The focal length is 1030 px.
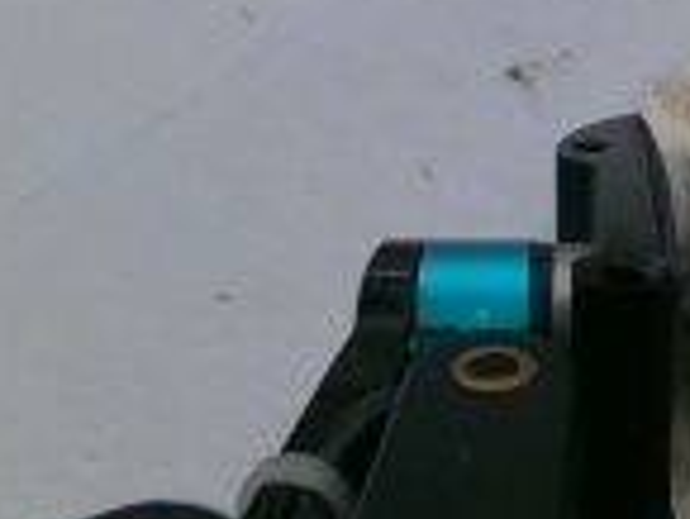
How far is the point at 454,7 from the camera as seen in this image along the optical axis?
20.1cm

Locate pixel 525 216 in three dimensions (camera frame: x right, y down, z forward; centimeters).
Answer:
(3.0, -0.7, 16.7)

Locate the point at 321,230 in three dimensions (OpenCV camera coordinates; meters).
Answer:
(-0.003, -0.005, 0.173)

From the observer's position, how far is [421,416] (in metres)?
0.068

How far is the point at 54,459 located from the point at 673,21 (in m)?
0.128

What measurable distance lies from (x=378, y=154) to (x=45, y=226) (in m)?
0.056

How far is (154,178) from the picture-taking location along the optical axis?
187mm

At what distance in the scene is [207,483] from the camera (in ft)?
0.497

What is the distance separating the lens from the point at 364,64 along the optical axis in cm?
19.5

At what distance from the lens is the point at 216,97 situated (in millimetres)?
196

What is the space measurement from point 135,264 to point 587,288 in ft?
0.364

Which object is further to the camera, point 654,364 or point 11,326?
point 11,326

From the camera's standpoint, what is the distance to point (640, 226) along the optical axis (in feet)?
0.278

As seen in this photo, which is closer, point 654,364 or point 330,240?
point 654,364

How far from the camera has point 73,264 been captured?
0.587 ft

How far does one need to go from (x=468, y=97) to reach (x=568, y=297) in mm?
107

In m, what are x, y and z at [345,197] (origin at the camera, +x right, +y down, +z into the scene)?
(0.001, -0.011, 0.177)

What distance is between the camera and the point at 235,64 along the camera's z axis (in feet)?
0.659

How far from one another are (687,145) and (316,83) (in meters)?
0.099

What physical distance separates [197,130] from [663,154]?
107mm
